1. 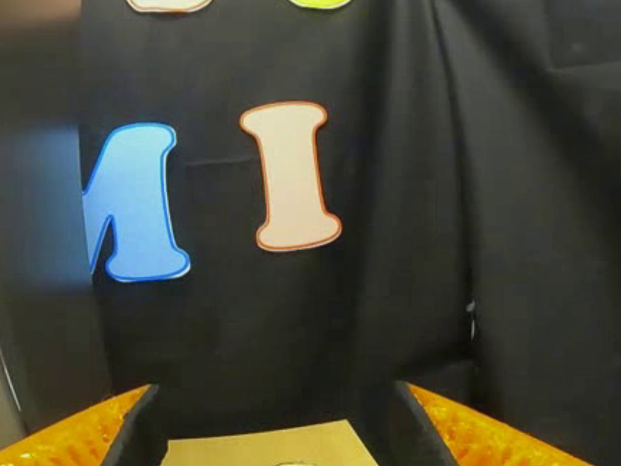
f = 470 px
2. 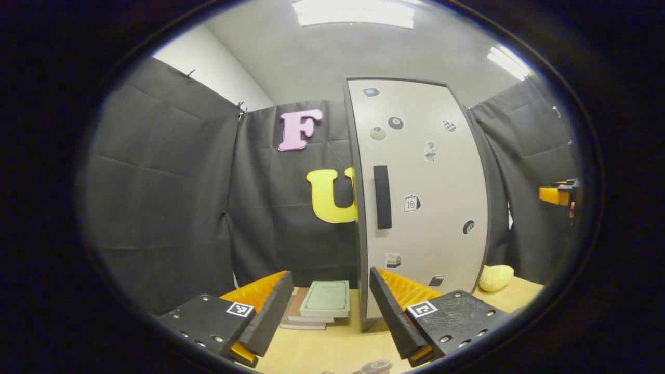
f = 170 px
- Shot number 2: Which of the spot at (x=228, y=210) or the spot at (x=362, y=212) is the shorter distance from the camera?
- Going with the spot at (x=362, y=212).
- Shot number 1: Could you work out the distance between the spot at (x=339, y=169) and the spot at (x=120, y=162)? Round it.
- Looks like 39 centimeters.
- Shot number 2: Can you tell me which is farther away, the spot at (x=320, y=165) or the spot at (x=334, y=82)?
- the spot at (x=334, y=82)
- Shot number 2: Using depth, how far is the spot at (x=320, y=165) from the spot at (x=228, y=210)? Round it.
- Around 73 centimeters, point to point.
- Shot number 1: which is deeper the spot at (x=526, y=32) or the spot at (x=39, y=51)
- That would be the spot at (x=526, y=32).
